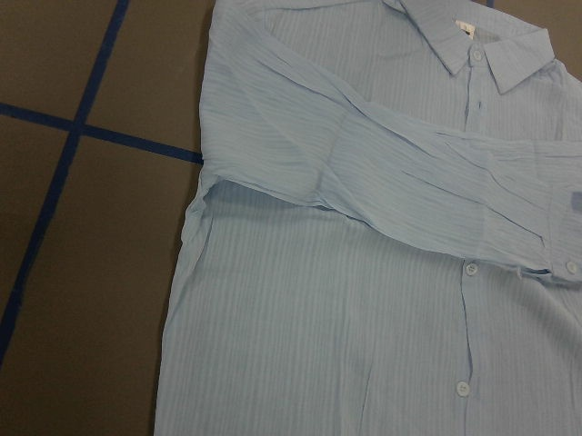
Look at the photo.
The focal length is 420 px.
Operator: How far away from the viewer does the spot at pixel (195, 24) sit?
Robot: 40.4 cm
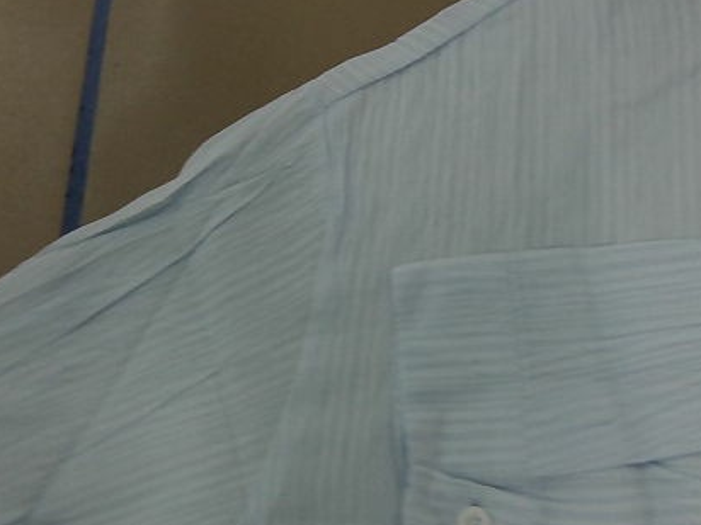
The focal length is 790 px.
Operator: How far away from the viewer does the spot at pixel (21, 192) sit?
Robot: 39.6 cm
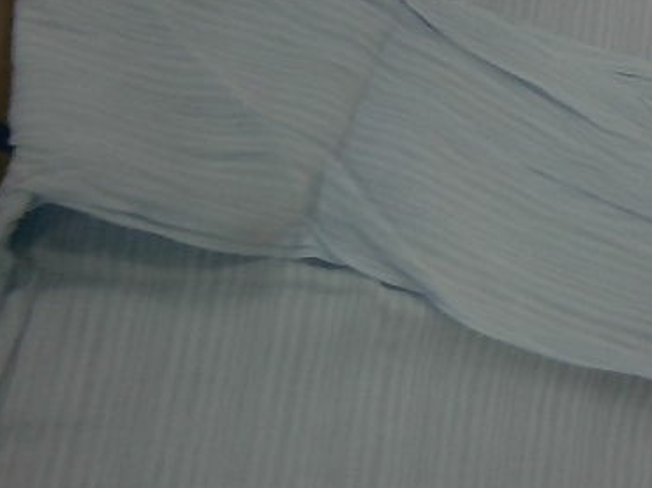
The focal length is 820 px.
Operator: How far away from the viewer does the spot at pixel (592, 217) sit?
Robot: 32.9 cm
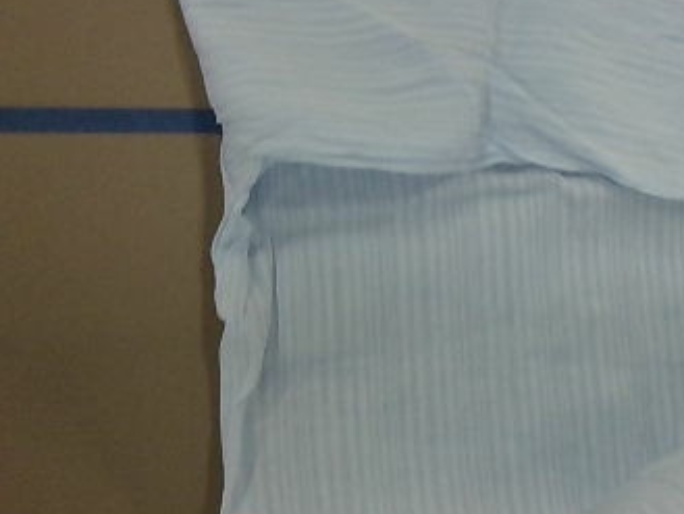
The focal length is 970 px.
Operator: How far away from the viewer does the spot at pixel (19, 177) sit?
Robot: 38.3 cm
